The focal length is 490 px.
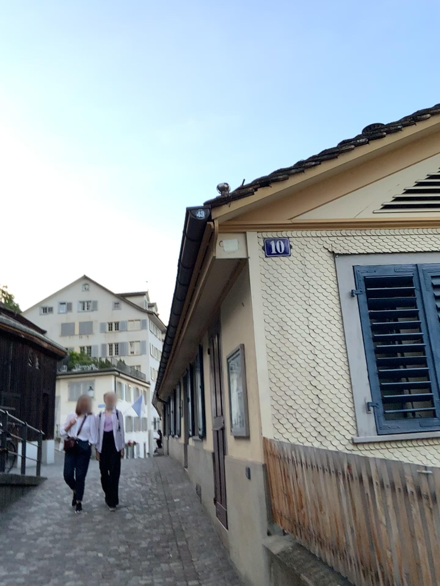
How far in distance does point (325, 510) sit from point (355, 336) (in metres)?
1.58

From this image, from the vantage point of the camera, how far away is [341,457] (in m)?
2.11

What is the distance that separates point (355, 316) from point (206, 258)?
1.32m

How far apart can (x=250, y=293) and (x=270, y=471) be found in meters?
1.27

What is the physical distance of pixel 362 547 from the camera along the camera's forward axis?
6.43ft

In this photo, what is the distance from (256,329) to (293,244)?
2.52ft

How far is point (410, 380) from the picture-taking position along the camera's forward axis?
3727mm

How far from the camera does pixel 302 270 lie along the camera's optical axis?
12.5 ft

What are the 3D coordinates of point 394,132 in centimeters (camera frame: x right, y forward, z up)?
(142, 396, 125)

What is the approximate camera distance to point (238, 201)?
3.74 m

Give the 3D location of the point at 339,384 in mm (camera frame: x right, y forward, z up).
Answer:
(876, 3566, -714)

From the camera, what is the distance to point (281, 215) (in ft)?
12.9

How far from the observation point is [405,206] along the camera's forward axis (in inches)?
157

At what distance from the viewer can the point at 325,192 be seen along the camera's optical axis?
402 cm

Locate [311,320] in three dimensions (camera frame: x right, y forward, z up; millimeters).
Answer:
(700, 3697, -255)

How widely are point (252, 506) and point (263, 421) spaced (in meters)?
0.60

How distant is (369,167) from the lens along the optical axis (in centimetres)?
412
